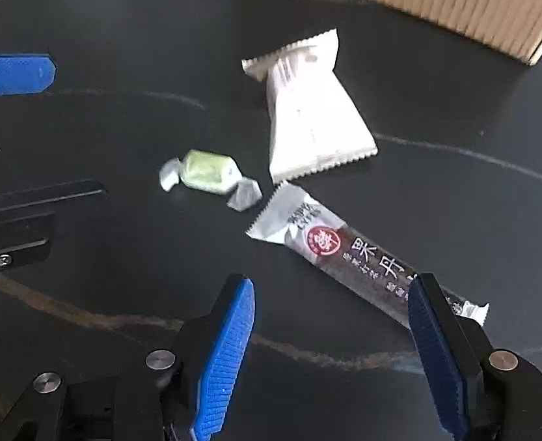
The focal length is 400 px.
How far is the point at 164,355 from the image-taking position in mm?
86

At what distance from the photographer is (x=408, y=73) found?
0.682 feet

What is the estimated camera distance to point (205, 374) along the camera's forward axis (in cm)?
8.3

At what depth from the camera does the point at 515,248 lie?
0.169m

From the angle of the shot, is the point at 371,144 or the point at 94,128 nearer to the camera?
the point at 371,144

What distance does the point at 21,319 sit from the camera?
0.589ft

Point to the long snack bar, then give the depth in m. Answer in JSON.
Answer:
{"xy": [358, 258], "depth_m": 0.157}

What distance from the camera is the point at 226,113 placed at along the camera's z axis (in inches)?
8.20

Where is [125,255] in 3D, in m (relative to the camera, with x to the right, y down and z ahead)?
(-0.071, 0.018, 0.186)

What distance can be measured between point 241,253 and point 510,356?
0.416 ft

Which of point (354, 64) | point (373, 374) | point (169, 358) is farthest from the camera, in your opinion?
point (354, 64)

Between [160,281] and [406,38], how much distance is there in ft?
0.645

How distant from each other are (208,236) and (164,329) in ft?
0.158

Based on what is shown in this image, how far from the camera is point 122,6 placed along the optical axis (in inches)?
9.85

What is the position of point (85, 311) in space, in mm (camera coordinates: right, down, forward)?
(-91, 45, 179)

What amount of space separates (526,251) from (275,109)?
5.56 inches

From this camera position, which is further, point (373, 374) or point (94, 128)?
point (94, 128)

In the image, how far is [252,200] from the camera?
186 millimetres
